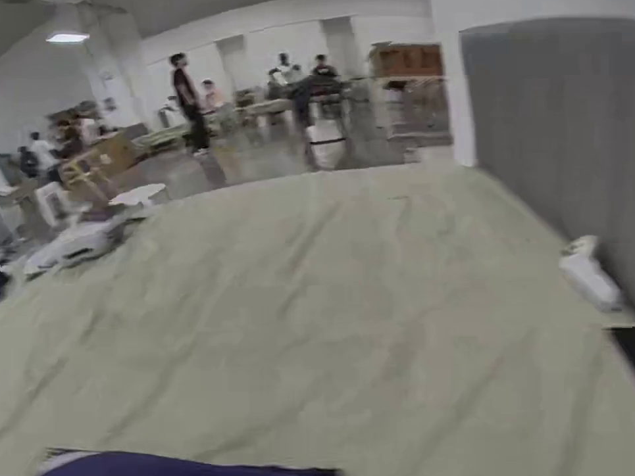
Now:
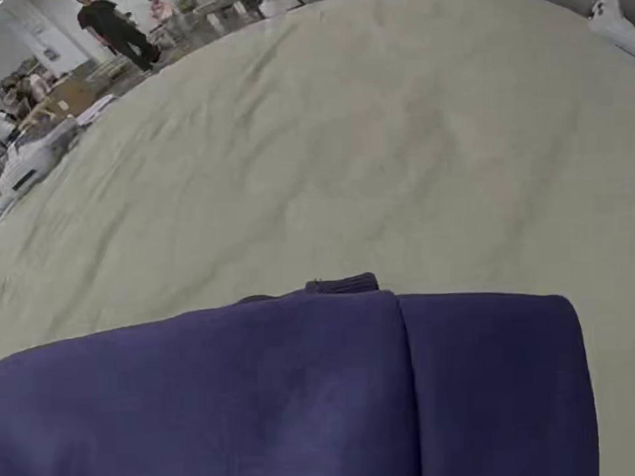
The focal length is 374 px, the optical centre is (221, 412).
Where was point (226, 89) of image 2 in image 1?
[273, 262]
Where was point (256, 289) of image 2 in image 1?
[274, 456]
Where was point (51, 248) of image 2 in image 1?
[112, 350]
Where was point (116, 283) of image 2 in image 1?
[177, 413]
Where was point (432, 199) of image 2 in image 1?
[382, 427]
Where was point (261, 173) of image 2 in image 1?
[289, 370]
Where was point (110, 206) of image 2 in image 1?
[170, 339]
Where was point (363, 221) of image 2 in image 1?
[341, 432]
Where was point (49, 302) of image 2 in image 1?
[113, 401]
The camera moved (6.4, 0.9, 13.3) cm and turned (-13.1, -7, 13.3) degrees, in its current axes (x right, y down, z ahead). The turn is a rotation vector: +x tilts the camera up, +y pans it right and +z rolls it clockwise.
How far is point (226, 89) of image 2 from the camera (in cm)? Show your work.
Match in image 1: (273, 262)
Lens distortion: too large to triangulate
Depth ≈ 32.2 cm
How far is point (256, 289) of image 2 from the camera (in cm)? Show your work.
Match in image 1: (274, 456)
Lens distortion: small
Without the rotation = (274, 456) rotated by (13.1, 7, -13.3) degrees = (321, 352)
Shift in x = 321 - 256 = 65 px
Pixels from centre = 321 - 221 = 100 px
Depth = (focal length · move right - pixels from centre · move ahead) / shift = (374 · 6.4 - 100 · 13.3) / 65 = (2393.6 - 1330) / 65 = 1063.6 / 65 = 16.4 cm
